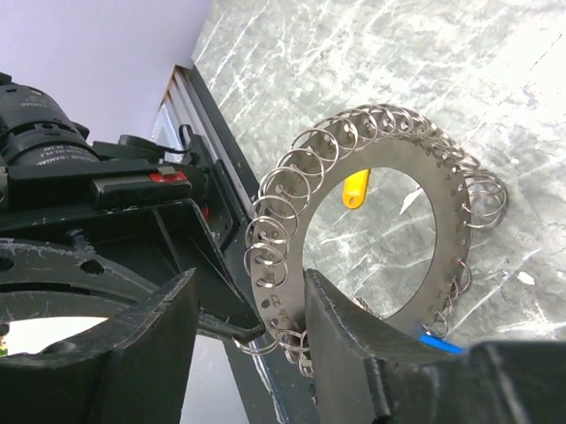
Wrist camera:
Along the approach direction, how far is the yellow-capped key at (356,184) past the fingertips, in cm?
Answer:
Roughly 14.1 cm.
